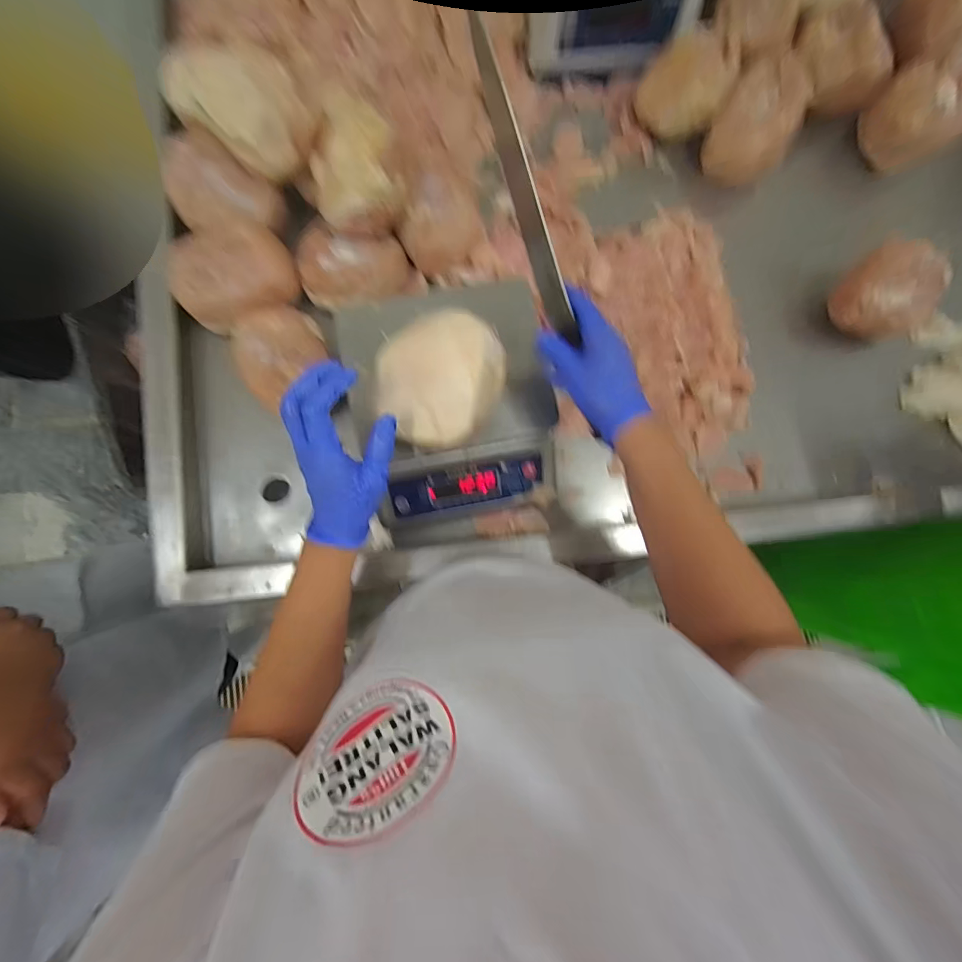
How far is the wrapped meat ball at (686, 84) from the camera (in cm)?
63.1
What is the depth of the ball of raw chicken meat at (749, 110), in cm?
62.7
